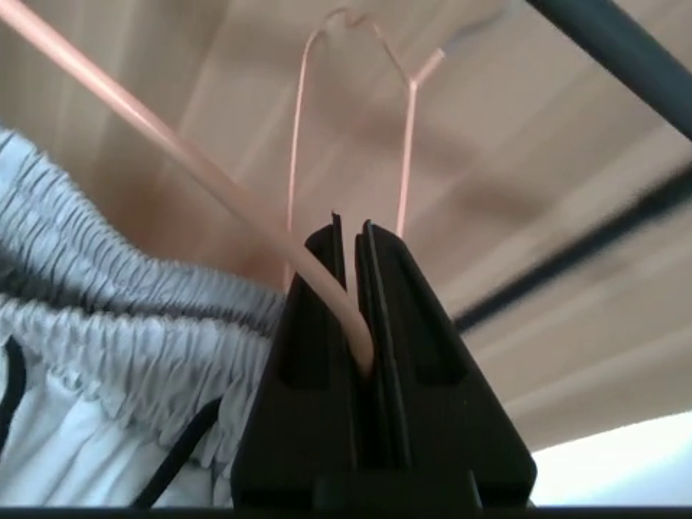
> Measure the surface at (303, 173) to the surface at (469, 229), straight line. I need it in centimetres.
26.7 centimetres
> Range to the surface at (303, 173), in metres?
0.638 metres
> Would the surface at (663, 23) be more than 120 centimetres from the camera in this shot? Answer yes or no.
No
